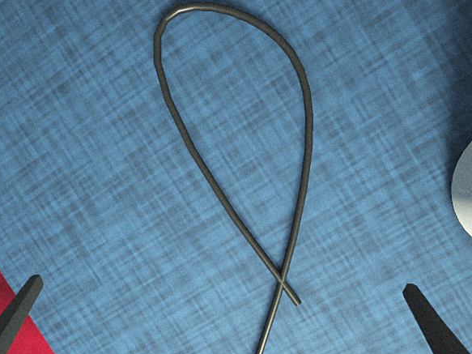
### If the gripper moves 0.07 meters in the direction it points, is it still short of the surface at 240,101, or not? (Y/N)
Y

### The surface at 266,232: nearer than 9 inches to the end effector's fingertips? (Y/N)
Y

